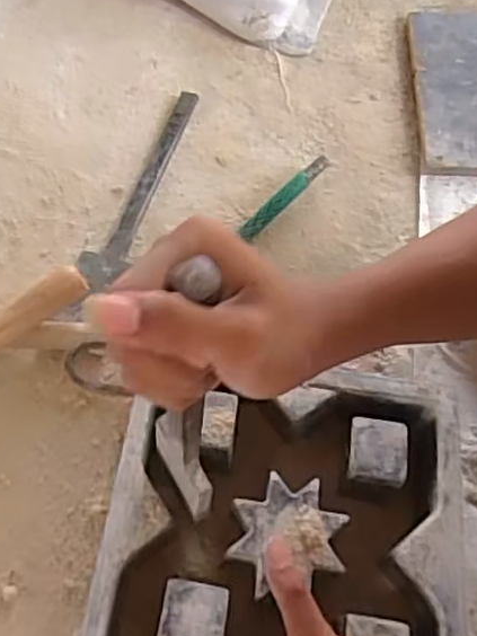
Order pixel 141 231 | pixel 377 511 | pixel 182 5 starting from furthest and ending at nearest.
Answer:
pixel 182 5, pixel 141 231, pixel 377 511

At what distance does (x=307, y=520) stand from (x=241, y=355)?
0.231 meters

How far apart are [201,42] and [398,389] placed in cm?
53.9

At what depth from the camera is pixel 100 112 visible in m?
0.782

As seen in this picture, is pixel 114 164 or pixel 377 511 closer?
pixel 377 511

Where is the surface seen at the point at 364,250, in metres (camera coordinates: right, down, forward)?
(0.130, -0.071, 0.715)

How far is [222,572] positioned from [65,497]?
164 mm

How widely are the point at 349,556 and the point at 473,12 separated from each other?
0.686m

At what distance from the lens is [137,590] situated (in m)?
0.522

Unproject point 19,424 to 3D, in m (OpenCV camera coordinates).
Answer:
(-0.192, 0.090, 0.645)

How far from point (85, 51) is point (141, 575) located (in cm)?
59.3

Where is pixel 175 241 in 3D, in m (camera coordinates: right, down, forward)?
(-0.026, -0.033, 0.292)

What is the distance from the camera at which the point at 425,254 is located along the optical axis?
355 millimetres

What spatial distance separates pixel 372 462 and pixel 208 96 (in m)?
0.477

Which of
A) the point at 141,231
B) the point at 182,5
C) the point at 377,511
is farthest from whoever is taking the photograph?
the point at 182,5

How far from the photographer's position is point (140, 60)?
2.688ft

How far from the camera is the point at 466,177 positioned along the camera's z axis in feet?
2.442

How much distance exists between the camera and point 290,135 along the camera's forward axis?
776mm

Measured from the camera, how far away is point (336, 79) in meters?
0.819

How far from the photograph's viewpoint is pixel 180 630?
0.455 metres

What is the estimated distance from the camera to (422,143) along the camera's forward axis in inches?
29.86
